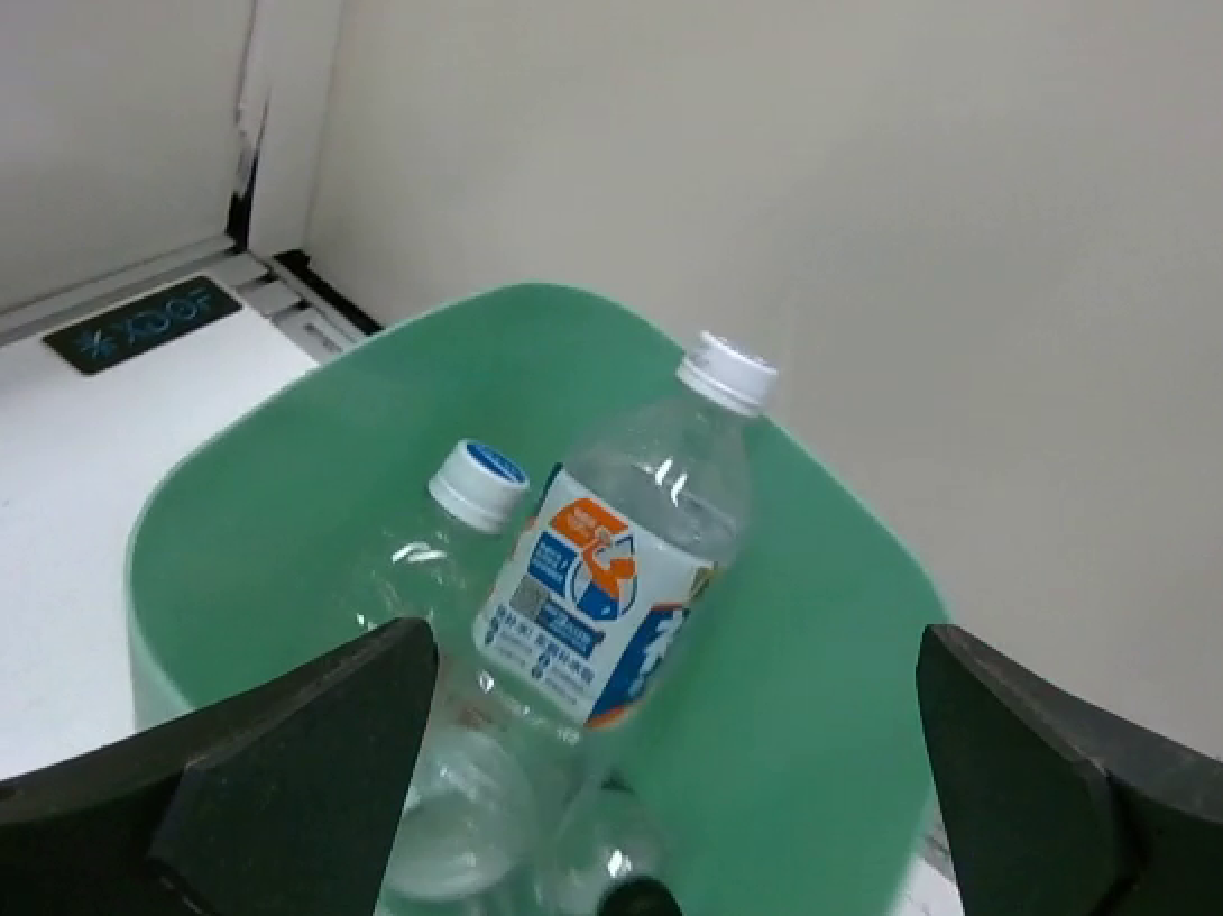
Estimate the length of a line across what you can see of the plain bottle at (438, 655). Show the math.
Physical size: about 15.7 cm
Edge pixels: (436, 472), (442, 899)
Size in pixels = sqrt((442 - 436)^2 + (899 - 472)^2) = 427 px
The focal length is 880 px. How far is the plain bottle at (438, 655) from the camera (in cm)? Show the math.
Distance = focal length * physical size / size in pixels = 880 * 15.7 / 427 = 32.4 cm
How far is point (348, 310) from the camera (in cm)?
62.7
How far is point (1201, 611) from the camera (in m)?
0.50
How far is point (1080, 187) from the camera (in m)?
0.41
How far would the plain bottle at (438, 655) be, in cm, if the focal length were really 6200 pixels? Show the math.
Distance = focal length * physical size / size in pixels = 6200 * 15.7 / 427 = 228.0 cm
